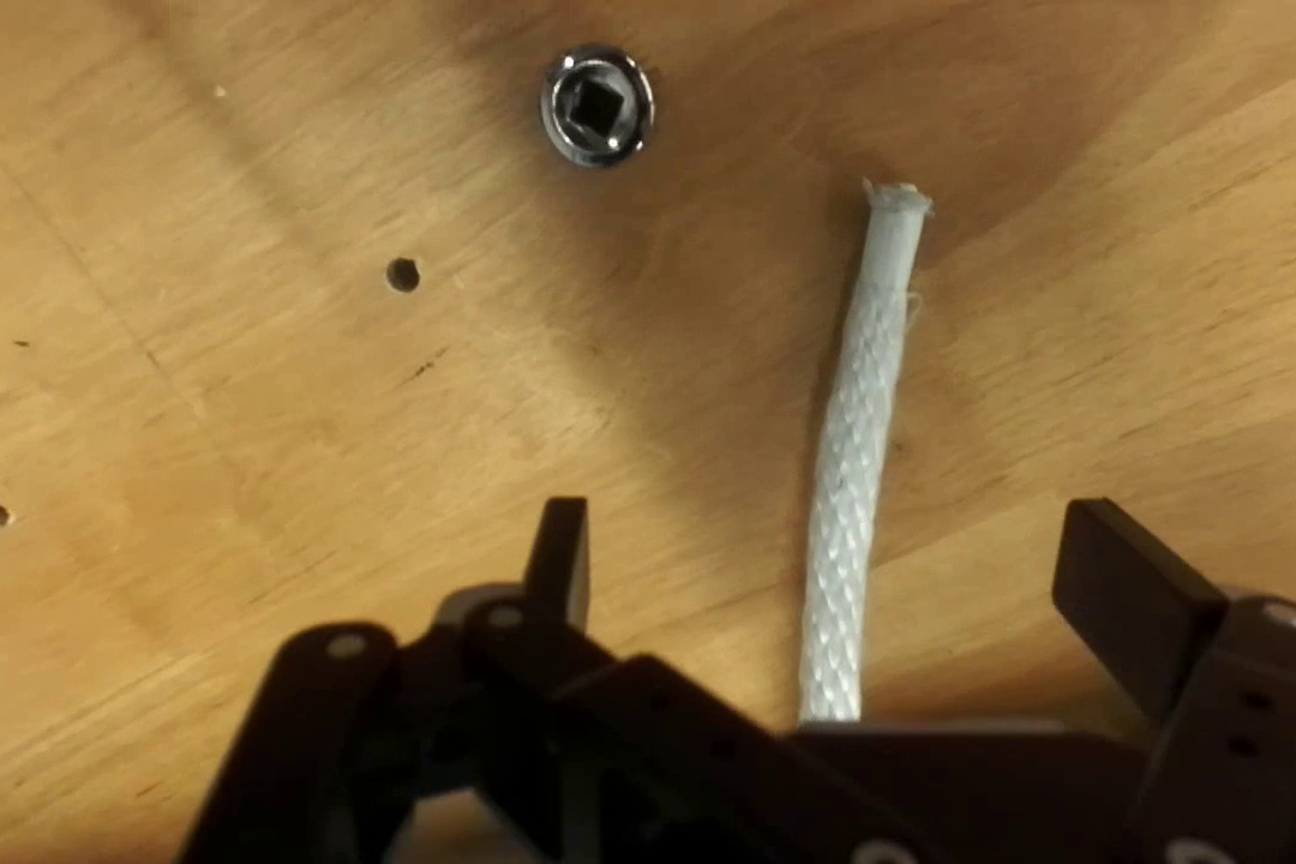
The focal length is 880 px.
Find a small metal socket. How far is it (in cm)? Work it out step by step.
Position in the image: (599, 100)
Opposite edges: (597, 45), (597, 167)
Apparent size = 167 - 45 = 122 px
Real size: about 2.8 cm
Depth = focal length * real size / apparent size = 880 * 2.8 / 122 = 20.2 cm
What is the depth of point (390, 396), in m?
0.27
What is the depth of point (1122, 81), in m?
0.23
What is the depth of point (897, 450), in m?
0.26
